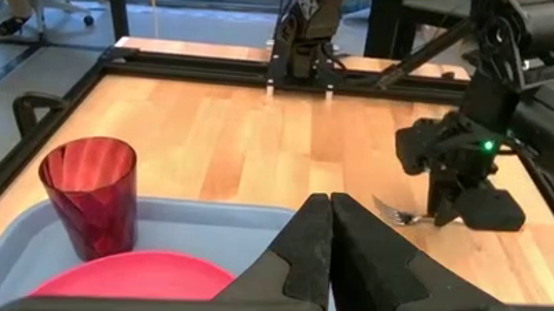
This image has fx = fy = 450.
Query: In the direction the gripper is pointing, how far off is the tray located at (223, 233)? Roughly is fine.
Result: 14 in
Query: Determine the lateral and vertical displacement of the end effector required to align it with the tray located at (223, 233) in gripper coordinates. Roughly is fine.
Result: 3 in left, then 9 in down
